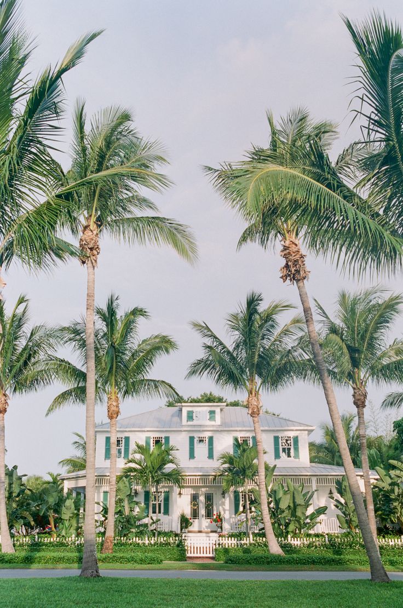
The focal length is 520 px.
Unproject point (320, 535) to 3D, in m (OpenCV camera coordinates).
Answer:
(4.96, 9.70, 21.86)

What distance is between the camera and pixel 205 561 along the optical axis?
66.3 feet

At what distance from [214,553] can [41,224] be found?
17713 mm

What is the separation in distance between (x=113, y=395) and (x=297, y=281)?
10.6 meters

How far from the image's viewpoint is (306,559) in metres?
18.2

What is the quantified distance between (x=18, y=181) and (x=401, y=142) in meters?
5.19

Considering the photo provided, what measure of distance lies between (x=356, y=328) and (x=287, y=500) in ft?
25.8

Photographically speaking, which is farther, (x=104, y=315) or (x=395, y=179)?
(x=104, y=315)

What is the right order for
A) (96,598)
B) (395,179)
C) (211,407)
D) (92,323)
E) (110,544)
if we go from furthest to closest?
(211,407) → (110,544) → (92,323) → (96,598) → (395,179)

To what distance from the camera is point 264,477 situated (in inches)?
784

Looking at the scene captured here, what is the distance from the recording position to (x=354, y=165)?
359 inches

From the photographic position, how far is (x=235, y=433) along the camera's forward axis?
2962cm

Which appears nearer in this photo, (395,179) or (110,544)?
(395,179)

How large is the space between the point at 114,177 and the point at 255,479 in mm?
18827

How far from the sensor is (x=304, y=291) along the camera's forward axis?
13.8 meters

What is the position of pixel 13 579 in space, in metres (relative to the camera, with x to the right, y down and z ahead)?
(-4.63, 6.77, 12.87)

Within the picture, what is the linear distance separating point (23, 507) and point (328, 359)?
14996 mm

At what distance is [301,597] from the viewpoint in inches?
399

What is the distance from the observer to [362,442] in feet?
66.2

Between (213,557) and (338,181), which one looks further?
(213,557)

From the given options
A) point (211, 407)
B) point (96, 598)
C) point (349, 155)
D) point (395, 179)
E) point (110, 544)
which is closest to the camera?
point (395, 179)

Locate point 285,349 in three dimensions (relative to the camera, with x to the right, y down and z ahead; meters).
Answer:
(3.45, 1.85, 21.44)

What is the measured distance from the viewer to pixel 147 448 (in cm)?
2347
